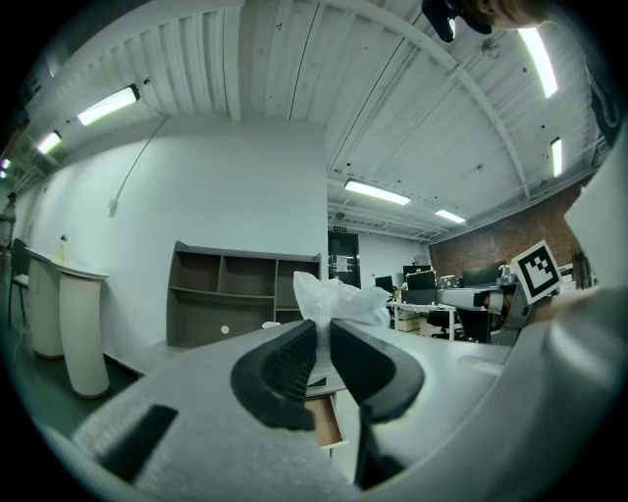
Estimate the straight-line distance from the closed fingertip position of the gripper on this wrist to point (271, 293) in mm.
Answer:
814

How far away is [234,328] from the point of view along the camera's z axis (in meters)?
0.732

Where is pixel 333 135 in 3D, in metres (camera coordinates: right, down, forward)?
(0.194, -1.411, 1.583)

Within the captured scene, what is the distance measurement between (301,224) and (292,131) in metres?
1.078

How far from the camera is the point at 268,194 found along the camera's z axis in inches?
40.70

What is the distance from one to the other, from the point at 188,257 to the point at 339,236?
366.7 cm

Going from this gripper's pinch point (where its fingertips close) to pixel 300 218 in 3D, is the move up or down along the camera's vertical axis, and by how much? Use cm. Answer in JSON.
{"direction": "up", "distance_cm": 27.5}

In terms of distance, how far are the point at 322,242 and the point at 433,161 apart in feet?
7.601

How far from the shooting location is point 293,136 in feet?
4.190

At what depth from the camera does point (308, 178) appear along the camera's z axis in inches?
46.25

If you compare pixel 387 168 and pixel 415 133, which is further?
pixel 387 168

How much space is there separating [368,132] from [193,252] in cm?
212.8

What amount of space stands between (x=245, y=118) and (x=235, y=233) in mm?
1360

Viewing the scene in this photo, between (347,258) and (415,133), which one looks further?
(347,258)

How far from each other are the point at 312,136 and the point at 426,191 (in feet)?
8.238

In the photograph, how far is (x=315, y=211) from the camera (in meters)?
1.106

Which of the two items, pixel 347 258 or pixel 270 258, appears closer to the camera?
pixel 270 258

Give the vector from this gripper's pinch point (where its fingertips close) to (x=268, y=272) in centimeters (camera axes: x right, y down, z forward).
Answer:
(-30.9, 9.0, 76.7)

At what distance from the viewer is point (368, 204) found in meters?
3.049

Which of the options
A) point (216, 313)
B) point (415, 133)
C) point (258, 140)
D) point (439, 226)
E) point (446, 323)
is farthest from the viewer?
point (439, 226)

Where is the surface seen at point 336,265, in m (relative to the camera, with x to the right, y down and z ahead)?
(0.488, 0.437, 3.861)

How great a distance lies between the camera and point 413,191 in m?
2.540

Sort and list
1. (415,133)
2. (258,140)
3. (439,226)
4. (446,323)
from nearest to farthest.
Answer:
(258,140)
(415,133)
(446,323)
(439,226)

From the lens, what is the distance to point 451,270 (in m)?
3.778

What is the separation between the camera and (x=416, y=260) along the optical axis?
4494mm

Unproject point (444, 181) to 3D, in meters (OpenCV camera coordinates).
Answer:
(2.385, -1.255, 2.132)

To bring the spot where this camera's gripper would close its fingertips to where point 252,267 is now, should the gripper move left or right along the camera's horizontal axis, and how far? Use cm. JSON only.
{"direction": "left", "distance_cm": 40.3}
